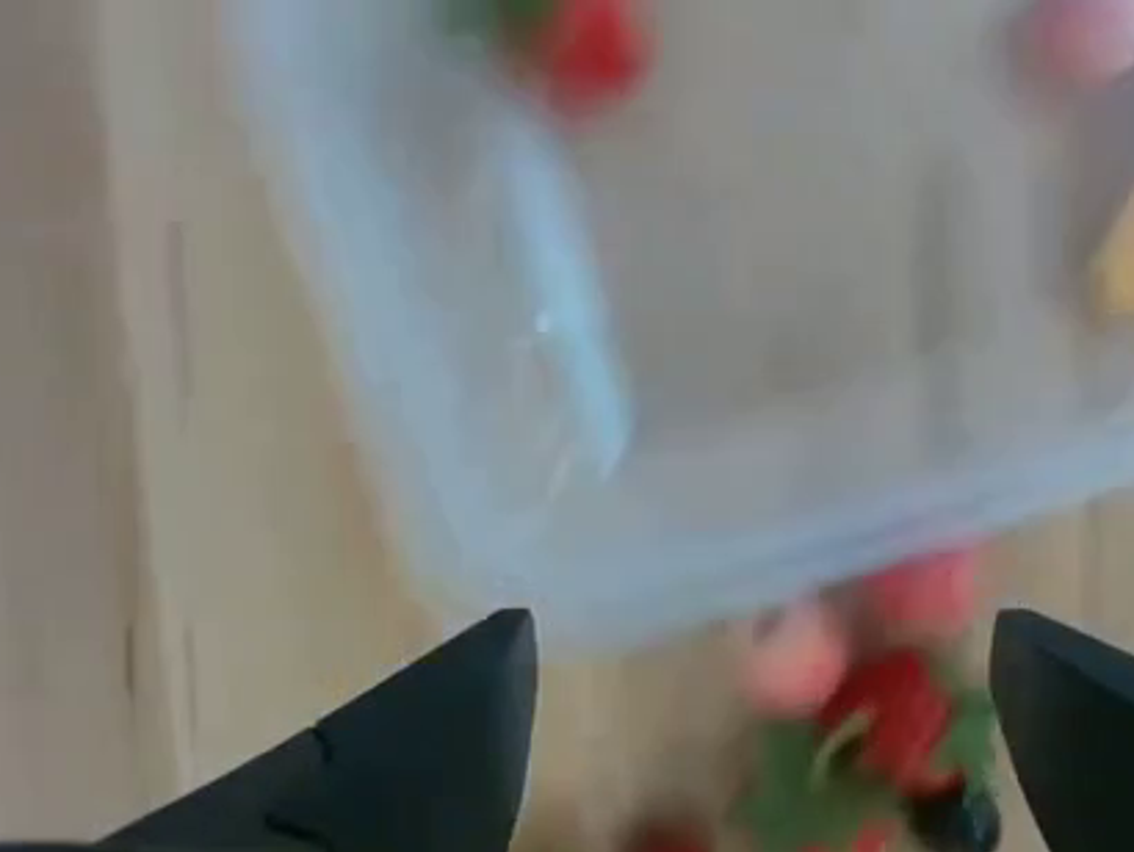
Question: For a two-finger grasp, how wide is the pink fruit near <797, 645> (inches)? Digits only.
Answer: 0.9

